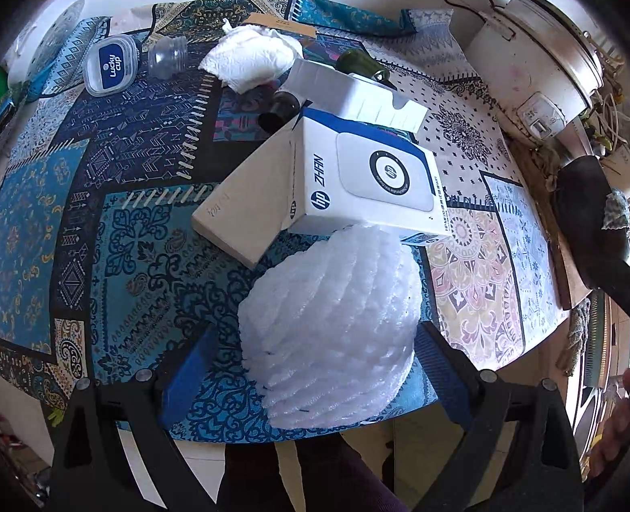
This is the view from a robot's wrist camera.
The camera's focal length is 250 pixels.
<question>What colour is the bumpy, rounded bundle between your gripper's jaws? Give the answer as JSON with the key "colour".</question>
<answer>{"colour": "white"}</answer>
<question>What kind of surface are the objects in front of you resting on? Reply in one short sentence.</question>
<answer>They are on a table covered with a patchwork-patterned cloth.</answer>
<question>Can you tell how far the spot seen at (x=355, y=96) is from the camera in centimeters?</question>
<answer>12.9 centimeters</answer>
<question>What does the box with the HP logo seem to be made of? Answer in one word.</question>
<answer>Cardboard</answer>
